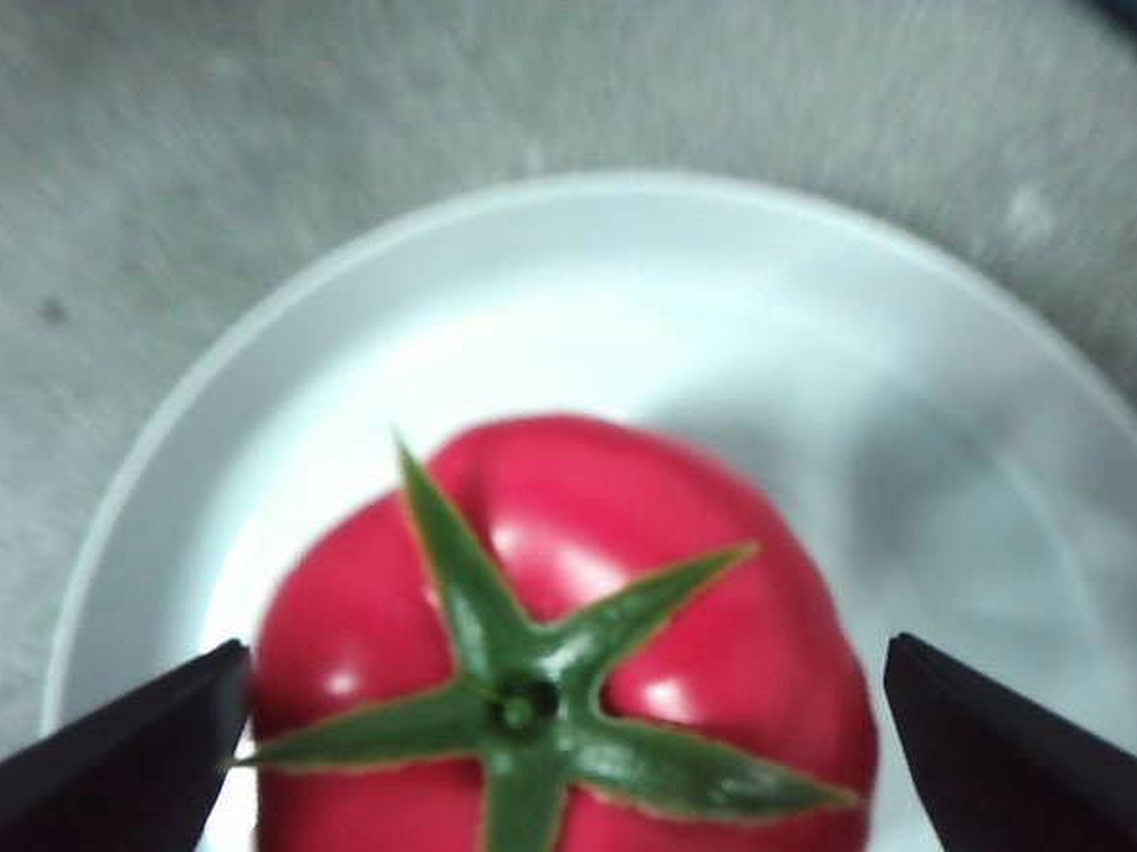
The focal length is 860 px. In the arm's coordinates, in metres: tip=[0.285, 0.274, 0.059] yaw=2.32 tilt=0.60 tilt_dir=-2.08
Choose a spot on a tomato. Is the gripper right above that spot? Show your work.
Tomato: pixel (554, 671)
Spot straight below the gripper: (575, 664)
Offset right in the picture ≈ 0.006 m (measured in the arm's xy plane; from this camera angle, the point appears left of the landing spot)
Offset up in the picture ≈ 0.000 m
Picture right, in the arm's axes = (cos(yaw), sin(yaw)) = (cos(2.32), sin(2.32)) = (-0.681, 0.732)
Picture up, in the arm's axes = (-sin(yaw), cos(yaw)) = (-0.732, -0.681)
Move = offset right × picture right + offset up × picture up = 0.006 × (-0.681, 0.732) + 0.000 × (-0.732, -0.681) = (-0.004, 0.004) m
Target = tip + move = (0.285, 0.274) + (-0.004, 0.004) = (0.281, 0.278) m
Length of the move = √((-0.004)² + 0.004²) = 0.006 m
Lined up (within 0.02 m)? 0.006 < 0.02, so yes
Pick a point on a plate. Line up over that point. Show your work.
Plate: pixel (707, 288)
Spot straight below the gripper: (575, 664)
Offset right in the picture ≈ 0.019 m
Offset up in the picture ≈ 0.063 m
Picture right, in the arm's axes = (cos(yaw), sin(yaw)) = (cos(2.32), sin(2.32)) = (-0.681, 0.732)
Picture up, in the arm's axes = (-sin(yaw), cos(yaw)) = (-0.732, -0.681)
Move = offset right × picture right + offset up × picture up = 0.019 × (-0.681, 0.732) + 0.063 × (-0.732, -0.681) = (-0.059, -0.029) m
Target = tip + move = (0.285, 0.274) + (-0.059, -0.029) = (0.226, 0.245) m
Length of the move = √((-0.059)² + (-0.029)²) = 0.066 m
Lined up before the move (within 0.02 m)? 0.066 ≥ 0.02, so no
